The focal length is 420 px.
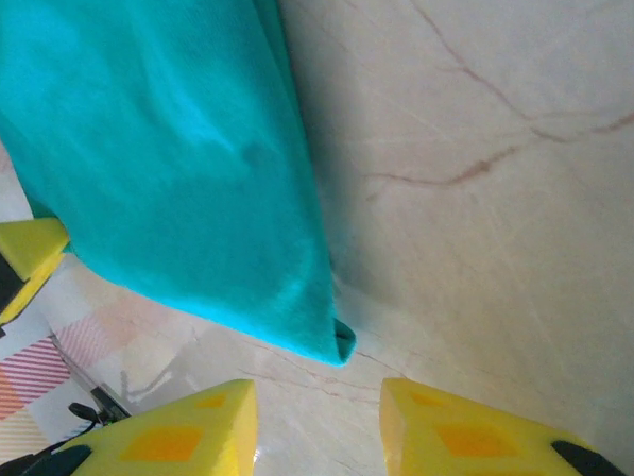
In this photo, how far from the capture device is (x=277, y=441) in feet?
0.580

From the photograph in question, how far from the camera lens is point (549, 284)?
0.067 m

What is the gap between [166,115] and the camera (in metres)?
0.111

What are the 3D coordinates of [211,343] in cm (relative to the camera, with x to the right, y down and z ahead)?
(-4.6, 4.6, 18.0)

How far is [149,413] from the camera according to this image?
73 mm

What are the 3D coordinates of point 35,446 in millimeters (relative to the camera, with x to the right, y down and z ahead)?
(-459, 340, 662)

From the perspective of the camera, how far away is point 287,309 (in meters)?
0.106

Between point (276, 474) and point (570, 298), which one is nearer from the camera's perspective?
point (570, 298)

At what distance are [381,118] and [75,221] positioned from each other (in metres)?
0.181

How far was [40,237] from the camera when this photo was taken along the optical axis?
0.228 metres

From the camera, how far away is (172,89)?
3.80 inches

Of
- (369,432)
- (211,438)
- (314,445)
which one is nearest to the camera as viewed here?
(211,438)

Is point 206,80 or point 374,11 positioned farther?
point 206,80

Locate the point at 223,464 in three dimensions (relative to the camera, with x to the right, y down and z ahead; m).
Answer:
(-0.015, 0.036, 0.065)

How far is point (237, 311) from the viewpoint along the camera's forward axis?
0.119 m

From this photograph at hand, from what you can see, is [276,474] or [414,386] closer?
[414,386]

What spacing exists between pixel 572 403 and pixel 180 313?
160 mm

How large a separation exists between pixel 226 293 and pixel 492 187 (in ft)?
0.263

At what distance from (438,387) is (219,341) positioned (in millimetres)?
104

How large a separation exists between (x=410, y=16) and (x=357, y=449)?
0.123 m

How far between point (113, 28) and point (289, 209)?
0.253 feet

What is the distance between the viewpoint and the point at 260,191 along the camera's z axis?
0.098 m

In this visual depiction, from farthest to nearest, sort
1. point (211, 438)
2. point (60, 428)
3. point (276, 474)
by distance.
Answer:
1. point (60, 428)
2. point (276, 474)
3. point (211, 438)
